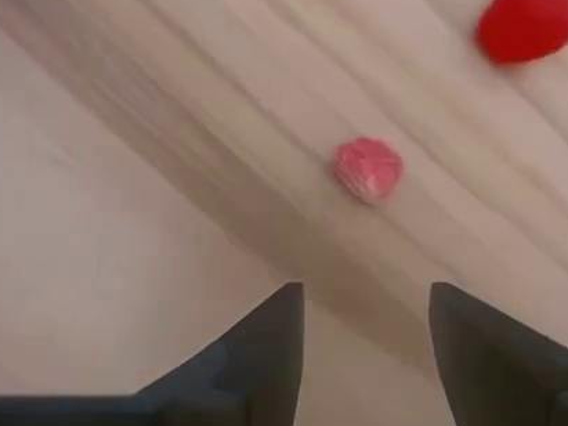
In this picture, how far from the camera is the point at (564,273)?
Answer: About 0.206 m.
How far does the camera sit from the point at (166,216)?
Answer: 0.195 m from the camera.
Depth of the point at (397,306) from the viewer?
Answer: I'd estimate 0.199 m.
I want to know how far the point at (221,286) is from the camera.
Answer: Close to 0.195 m.
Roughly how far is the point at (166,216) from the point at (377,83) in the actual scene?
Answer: Around 0.112 m, point to point.
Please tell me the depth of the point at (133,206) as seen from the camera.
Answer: Depth: 0.194 m.
